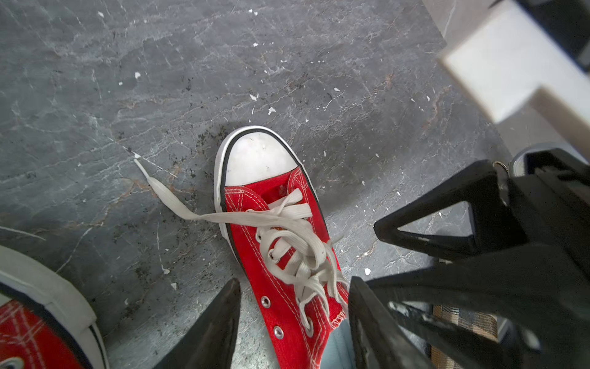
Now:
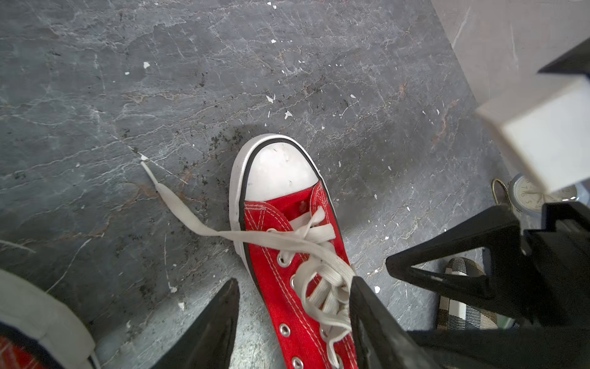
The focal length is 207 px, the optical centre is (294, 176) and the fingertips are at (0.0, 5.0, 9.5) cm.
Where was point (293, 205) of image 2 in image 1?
[272, 189]
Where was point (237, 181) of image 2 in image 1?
[218, 169]
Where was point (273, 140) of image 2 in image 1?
[250, 131]
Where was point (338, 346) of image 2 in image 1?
[308, 307]
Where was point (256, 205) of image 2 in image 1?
[235, 189]
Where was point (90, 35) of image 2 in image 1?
[88, 53]
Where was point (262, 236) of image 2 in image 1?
[241, 215]
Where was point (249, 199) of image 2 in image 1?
[228, 184]
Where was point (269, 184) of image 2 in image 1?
[246, 169]
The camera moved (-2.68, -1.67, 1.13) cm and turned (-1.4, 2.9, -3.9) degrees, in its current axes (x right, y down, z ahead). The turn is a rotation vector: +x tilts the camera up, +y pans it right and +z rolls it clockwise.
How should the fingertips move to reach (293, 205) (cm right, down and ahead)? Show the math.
In image 1: (272, 189)
Lens distortion: small
Without the rotation = (272, 189) rotated by (1.4, -2.9, 3.9) degrees = (261, 182)
Parallax in x = 261 - 293 = -32 px
Pixels from centre = 261 - 294 = -33 px
Depth = (focal length × move right - pixels from centre × move ahead) / parallax = (207 × (-2.68) - (-33) × 1.13) / (-32) = (-554.76 - (-37.29)) / (-32) = -517.47 / (-32) = 16.2 cm
Right of the camera ≈ -0.1 cm
Down from the camera ≈ 2.1 cm
Offset = (right, down, depth) - fingertips = (-0.1, 2.1, 16.2) - (0.0, 5.0, 9.5) = (-0.1, -2.9, 6.7) cm
Between the fingers? no
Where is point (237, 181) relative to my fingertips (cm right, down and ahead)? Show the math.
In image 1: (218, 169)
Lens distortion: small
Without the rotation = (218, 169) rotated by (1.4, -2.9, 3.9) degrees = (207, 158)
Parallax in x = 207 - 237 = -30 px
Pixels from centre = 207 - 294 = -87 px
Depth = (focal length × move right - pixels from centre × move ahead) / parallax = (207 × (-2.68) - (-87) × 1.13) / (-30) = (-554.76 - (-98.31)) / (-30) = -456.45 / (-30) = 15.2 cm
Right of the camera = (x - centre x) × depth / focal length = (237 - 294) × 15.2 / 207 = -4.2 cm
Down from the camera = (y - centre y) × depth / focal length = (181 - 176) × 15.2 / 207 = 0.4 cm
Offset = (right, down, depth) - fingertips = (-4.2, 0.4, 15.2) - (0.0, 5.0, 9.5) = (-4.2, -4.6, 5.7) cm
Between the fingers? no
